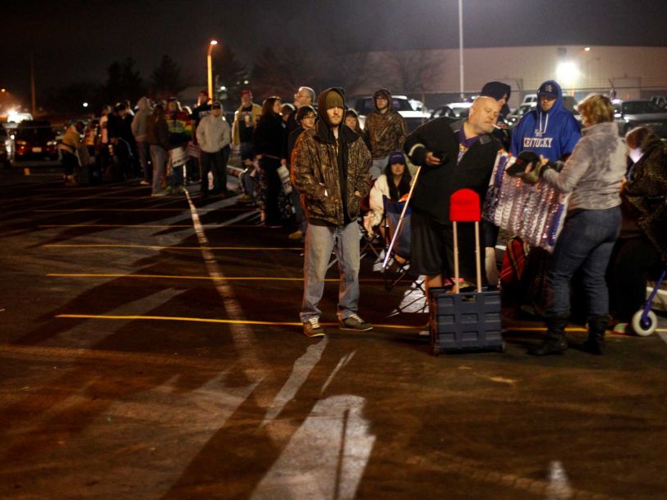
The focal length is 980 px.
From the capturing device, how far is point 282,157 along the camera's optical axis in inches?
604

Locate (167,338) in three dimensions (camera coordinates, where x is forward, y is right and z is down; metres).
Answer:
(8.43, -1.42, 0.76)

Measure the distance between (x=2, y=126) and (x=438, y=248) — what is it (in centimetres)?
3681

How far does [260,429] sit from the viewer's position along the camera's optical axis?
591 cm

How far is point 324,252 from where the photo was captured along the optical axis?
844 centimetres

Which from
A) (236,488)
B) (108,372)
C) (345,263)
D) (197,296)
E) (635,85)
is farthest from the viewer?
(635,85)

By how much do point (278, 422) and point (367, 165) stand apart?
3.26 metres

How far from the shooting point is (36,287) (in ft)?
36.2

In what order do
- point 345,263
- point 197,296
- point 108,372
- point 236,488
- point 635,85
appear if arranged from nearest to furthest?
point 236,488 < point 108,372 < point 345,263 < point 197,296 < point 635,85

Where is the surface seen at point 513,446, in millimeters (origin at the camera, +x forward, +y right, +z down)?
(5517, 1013, 1109)

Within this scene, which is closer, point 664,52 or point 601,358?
point 601,358

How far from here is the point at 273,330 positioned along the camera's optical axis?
876 cm

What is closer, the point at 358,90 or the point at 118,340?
the point at 118,340

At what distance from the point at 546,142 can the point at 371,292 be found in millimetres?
2554

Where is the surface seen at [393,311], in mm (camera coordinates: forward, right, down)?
(9565, 582, 606)

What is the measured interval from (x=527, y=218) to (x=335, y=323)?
2.10 meters

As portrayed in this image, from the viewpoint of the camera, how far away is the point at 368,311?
962 centimetres

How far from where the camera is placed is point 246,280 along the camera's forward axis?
11410 millimetres

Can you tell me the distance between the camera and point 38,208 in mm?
20440

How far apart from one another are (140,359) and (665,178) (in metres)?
4.54

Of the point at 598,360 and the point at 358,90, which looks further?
the point at 358,90

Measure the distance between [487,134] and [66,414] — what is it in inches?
161

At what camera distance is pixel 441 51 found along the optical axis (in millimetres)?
75917
